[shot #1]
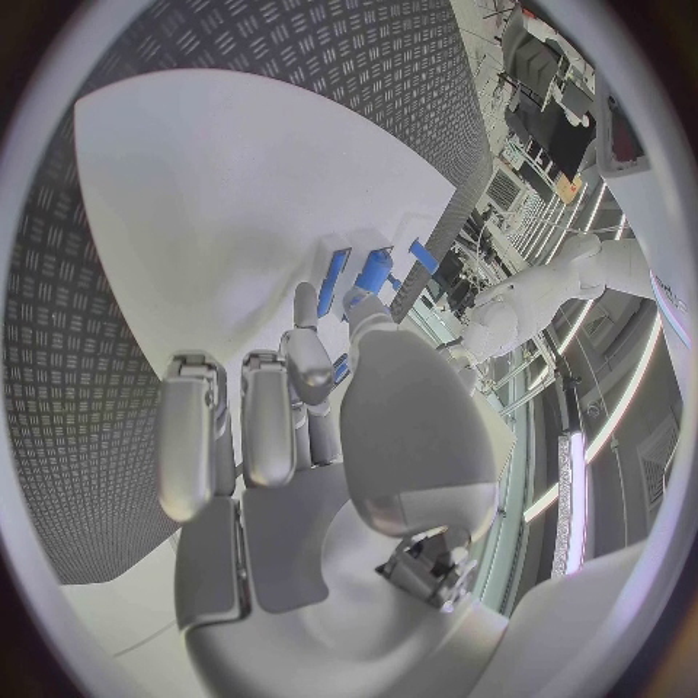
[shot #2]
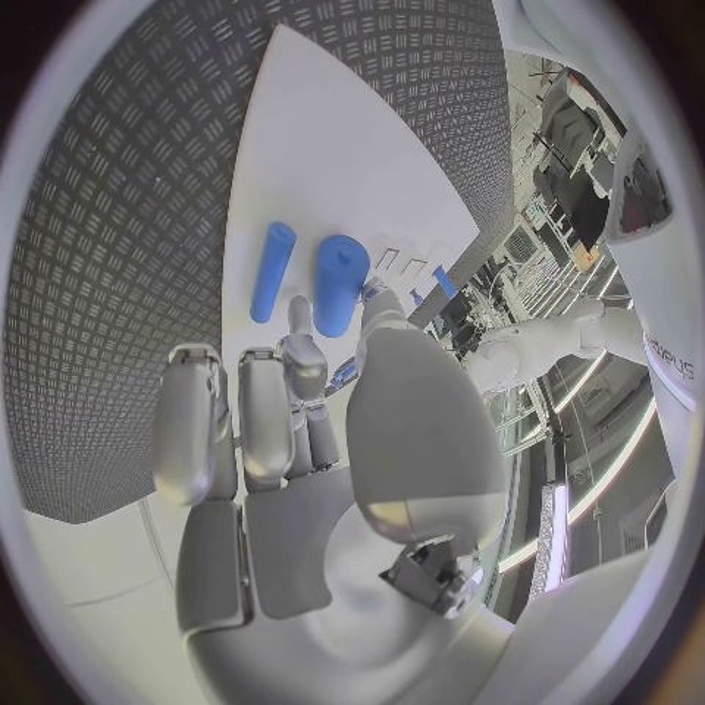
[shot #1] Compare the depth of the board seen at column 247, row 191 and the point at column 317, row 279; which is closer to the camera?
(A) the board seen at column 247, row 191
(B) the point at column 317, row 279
A

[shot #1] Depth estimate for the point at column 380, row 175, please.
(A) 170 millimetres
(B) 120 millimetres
B

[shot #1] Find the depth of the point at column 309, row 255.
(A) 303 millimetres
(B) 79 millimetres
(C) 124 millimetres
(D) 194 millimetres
C

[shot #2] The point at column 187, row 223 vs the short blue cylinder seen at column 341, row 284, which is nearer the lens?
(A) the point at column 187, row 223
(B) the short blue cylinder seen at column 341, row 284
A

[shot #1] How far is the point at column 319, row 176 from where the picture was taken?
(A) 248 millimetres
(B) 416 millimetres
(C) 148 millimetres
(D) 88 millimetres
D

